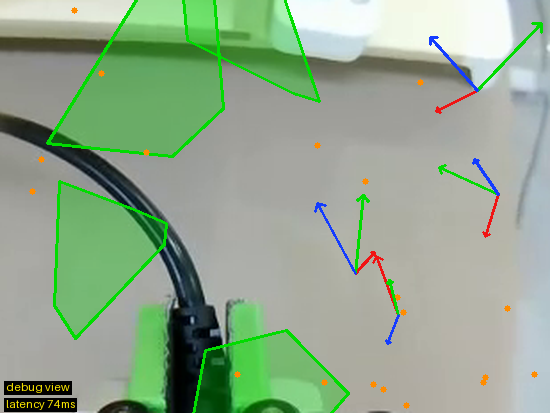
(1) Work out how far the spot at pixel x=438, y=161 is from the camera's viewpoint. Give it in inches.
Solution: about 19.4 inches
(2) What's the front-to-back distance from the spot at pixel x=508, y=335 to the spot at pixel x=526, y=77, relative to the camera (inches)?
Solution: about 39.7 inches
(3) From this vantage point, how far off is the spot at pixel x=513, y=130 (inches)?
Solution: about 19.9 inches
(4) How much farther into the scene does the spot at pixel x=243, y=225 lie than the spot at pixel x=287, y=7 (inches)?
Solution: about 2.5 inches
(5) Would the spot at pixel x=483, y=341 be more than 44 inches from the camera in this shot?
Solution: no
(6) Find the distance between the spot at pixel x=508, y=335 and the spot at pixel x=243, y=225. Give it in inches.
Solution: about 8.8 inches
